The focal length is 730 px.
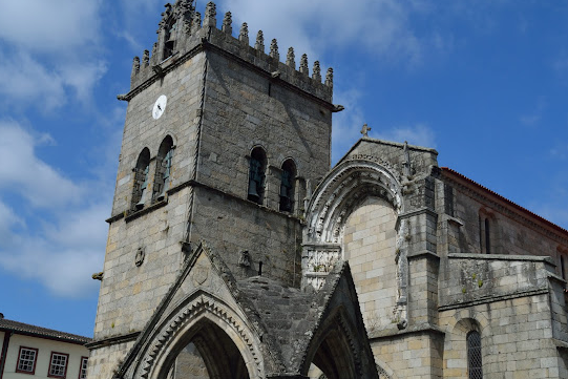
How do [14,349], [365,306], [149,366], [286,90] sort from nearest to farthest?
[149,366]
[365,306]
[286,90]
[14,349]

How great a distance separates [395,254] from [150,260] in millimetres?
7826

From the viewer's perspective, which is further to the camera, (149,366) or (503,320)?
(503,320)

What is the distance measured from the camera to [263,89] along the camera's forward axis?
26259mm

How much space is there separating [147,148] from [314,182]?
619 centimetres

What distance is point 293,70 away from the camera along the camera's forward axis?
27.6 m

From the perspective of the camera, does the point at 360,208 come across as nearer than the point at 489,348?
No

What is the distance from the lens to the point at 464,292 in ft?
64.1

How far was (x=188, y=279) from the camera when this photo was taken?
14618 mm

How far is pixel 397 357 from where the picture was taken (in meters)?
19.9

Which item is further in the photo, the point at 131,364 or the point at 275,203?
the point at 275,203

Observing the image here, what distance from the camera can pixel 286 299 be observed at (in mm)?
14294

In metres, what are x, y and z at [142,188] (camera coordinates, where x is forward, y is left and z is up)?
(26.15, 5.10, 0.04)

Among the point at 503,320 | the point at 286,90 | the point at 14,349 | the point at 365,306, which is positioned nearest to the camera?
the point at 503,320

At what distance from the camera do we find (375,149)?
23210mm

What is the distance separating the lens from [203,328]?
15.3 m

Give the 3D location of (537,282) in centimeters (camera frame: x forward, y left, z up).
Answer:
(1801, -627, -232)

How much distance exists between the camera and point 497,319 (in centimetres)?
1859

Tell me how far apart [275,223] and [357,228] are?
9.57ft

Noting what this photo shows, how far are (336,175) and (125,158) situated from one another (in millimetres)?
8393

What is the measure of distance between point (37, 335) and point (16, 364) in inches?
75.4

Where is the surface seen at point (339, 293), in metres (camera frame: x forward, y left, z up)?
(14.25, -1.09, -2.04)

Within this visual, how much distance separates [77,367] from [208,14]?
2660 centimetres
